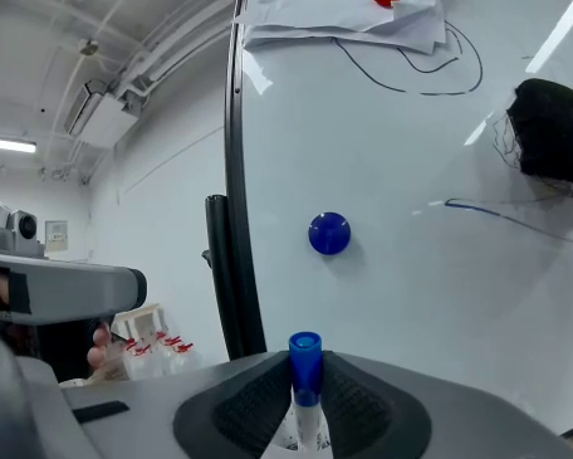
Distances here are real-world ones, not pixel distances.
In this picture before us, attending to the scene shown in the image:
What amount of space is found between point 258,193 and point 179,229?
1729 millimetres

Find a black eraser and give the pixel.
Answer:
[567,137]

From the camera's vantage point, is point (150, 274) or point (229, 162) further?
point (150, 274)

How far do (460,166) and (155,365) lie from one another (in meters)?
1.867

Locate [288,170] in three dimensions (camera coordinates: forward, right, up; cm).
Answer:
(15.2, 0.1, 4.7)

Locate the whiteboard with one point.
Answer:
(507, 291)

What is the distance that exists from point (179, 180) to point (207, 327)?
133.5cm

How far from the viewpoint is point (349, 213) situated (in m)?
0.129

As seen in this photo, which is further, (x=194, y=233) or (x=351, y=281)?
(x=194, y=233)

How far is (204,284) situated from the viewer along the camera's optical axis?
1.443 meters

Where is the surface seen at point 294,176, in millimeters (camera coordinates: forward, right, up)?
(149, 6, 42)

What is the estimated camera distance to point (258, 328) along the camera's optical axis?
0.512 ft

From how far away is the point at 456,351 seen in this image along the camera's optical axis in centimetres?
8.6

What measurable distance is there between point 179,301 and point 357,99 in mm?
1948

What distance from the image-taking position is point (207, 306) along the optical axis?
1418 mm

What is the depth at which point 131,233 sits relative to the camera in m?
2.048

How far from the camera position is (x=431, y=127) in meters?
0.108

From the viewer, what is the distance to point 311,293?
0.450 feet

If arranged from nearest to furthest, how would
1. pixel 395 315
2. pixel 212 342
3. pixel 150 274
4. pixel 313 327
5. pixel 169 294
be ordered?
1. pixel 395 315
2. pixel 313 327
3. pixel 212 342
4. pixel 169 294
5. pixel 150 274
